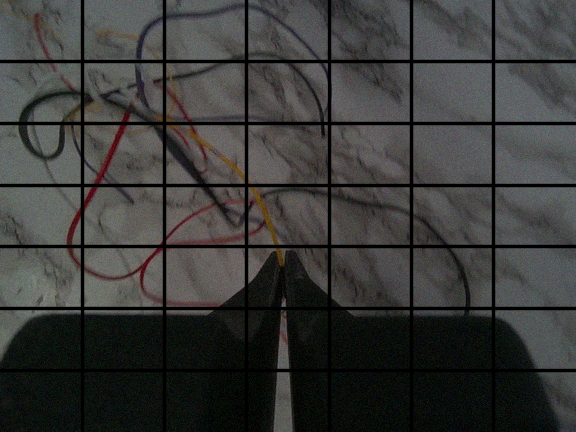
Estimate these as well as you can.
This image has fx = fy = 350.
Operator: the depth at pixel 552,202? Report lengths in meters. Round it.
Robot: around 0.25 m
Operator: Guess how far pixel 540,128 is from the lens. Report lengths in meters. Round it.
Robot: around 0.27 m
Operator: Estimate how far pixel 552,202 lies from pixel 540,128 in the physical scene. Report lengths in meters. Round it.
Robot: around 0.06 m
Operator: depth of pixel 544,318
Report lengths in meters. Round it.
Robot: around 0.22 m
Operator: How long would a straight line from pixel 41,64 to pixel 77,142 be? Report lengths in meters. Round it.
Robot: around 0.08 m
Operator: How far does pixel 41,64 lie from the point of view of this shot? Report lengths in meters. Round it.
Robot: around 0.27 m
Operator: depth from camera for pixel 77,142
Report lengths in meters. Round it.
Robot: around 0.25 m
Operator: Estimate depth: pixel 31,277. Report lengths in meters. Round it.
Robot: around 0.22 m
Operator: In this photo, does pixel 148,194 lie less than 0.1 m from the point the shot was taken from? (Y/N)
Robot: N
